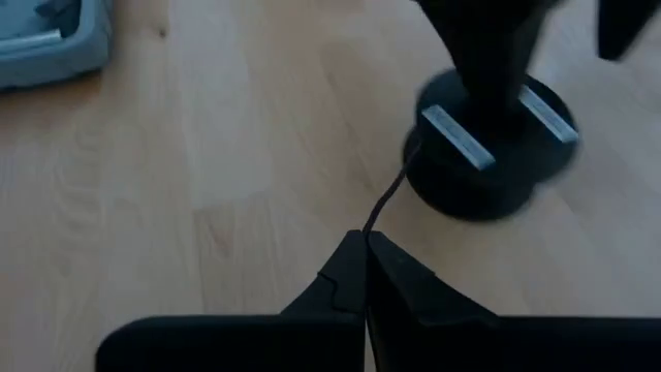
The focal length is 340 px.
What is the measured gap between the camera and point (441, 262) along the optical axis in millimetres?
147

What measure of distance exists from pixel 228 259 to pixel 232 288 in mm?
13

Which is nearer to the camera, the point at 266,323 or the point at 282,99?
the point at 266,323

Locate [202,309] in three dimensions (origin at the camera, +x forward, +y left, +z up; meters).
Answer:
(0.138, 0.054, -0.051)

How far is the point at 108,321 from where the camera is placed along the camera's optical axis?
5.33 inches

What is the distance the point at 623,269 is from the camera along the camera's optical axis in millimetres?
145

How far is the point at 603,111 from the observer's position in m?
0.185

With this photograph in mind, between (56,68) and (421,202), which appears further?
(56,68)

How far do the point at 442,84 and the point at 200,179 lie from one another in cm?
12.5

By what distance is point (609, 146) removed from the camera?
0.572ft

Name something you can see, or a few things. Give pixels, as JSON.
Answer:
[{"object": "thin black cord", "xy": [384, 202]}]

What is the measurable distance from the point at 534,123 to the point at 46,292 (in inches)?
8.64

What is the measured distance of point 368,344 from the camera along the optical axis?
5.16 inches

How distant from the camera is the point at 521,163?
0.134m

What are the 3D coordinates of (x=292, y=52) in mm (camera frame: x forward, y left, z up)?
(206, 26, 83)

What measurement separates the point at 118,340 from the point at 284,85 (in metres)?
0.176

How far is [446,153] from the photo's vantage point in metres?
0.138

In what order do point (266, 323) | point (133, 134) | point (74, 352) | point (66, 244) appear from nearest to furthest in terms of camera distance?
point (266, 323)
point (74, 352)
point (66, 244)
point (133, 134)
